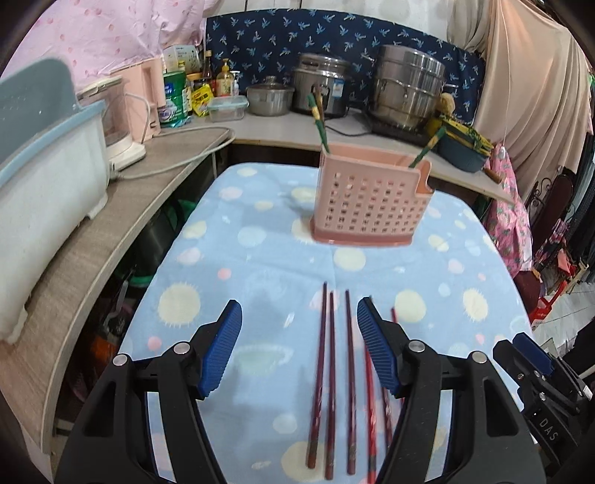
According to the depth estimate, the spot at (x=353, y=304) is 0.287 metres from the camera.
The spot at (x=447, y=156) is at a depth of 0.681 metres.
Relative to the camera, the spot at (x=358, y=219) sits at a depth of 0.333 metres.
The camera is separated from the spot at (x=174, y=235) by 0.601 metres.
